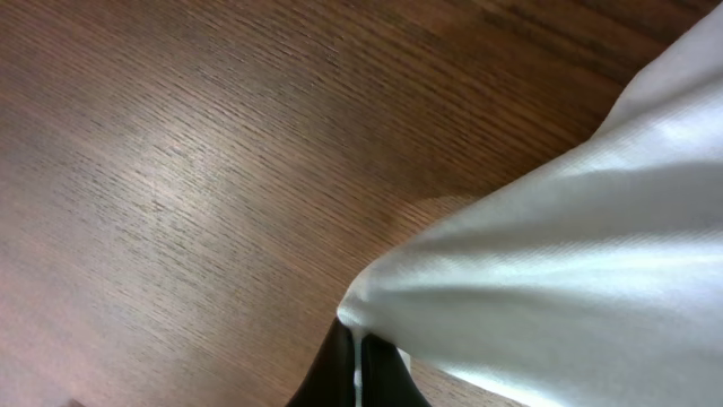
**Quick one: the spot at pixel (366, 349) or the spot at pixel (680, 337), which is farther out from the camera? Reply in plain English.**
Of the spot at pixel (680, 337) and the spot at pixel (366, 349), the camera is farther from the spot at pixel (680, 337).

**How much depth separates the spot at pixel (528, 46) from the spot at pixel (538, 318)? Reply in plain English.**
Subtracting the depth of the spot at pixel (528, 46) from that of the spot at pixel (538, 318) gives 2.4 cm.

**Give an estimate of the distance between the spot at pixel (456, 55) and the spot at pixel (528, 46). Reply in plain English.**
The actual distance between the spot at pixel (456, 55) and the spot at pixel (528, 46) is close to 1.9 cm.

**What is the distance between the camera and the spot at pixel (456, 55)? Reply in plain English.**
The depth at the spot at pixel (456, 55) is 10.3 cm.

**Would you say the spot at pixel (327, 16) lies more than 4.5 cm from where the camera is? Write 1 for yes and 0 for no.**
1

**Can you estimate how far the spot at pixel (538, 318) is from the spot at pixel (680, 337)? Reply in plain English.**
The spot at pixel (680, 337) and the spot at pixel (538, 318) are 4.1 cm apart.

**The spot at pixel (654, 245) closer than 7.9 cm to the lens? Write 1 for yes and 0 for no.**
0

